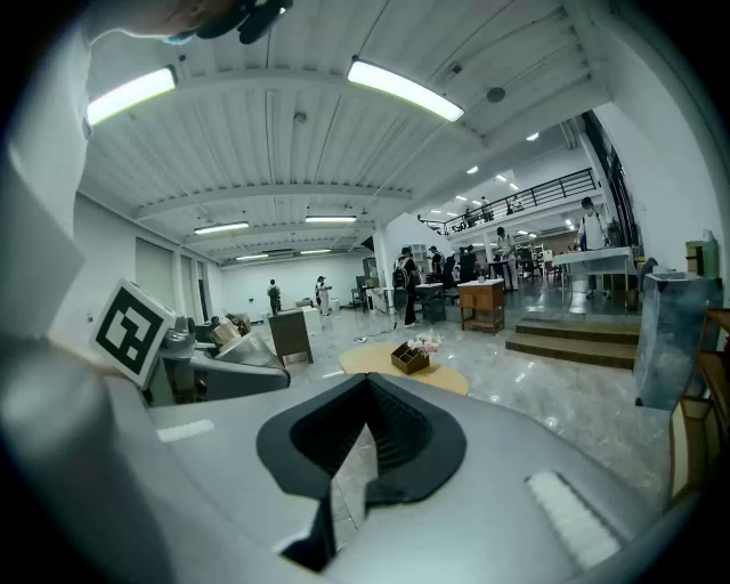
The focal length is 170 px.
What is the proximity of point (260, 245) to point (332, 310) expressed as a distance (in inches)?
118.54

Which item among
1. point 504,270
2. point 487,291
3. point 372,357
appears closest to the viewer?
point 372,357

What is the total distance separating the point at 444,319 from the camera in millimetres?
3216

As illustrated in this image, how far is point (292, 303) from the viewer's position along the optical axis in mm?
4996

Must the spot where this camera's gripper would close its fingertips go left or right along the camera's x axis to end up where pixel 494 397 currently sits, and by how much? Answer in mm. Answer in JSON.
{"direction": "right", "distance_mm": 960}

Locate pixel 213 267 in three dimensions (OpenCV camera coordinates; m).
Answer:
(-4.912, -0.728, 4.446)

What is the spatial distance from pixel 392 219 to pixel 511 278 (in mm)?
3247

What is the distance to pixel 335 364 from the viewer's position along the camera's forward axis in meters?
2.10

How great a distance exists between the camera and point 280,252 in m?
4.93

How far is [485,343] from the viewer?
6.107 ft

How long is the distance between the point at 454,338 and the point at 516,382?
4.021 ft

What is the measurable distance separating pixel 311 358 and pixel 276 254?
155.47 inches

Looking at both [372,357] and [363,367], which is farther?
[372,357]

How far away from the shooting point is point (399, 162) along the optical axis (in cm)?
232.7

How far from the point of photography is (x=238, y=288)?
469.5 centimetres

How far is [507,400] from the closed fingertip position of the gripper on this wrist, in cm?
149.5

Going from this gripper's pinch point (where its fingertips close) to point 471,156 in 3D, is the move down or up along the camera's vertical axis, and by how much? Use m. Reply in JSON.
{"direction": "up", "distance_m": 2.006}

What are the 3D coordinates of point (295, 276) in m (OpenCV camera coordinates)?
(-2.167, -0.414, 5.036)

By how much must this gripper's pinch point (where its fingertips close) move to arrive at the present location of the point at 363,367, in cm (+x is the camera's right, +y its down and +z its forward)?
(-1.7, 44.8, 94.7)

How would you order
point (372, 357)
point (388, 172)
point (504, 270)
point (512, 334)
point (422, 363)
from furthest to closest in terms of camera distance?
1. point (504, 270)
2. point (388, 172)
3. point (512, 334)
4. point (372, 357)
5. point (422, 363)

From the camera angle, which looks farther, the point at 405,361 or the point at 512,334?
the point at 512,334

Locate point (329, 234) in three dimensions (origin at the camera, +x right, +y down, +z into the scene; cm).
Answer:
(-111.5, -164.3, 488.1)

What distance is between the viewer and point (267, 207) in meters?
3.05

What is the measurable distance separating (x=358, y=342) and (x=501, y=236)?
3959 mm

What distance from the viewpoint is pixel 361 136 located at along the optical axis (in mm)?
1712

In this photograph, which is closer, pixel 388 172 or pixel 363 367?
pixel 363 367

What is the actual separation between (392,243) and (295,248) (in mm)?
2917
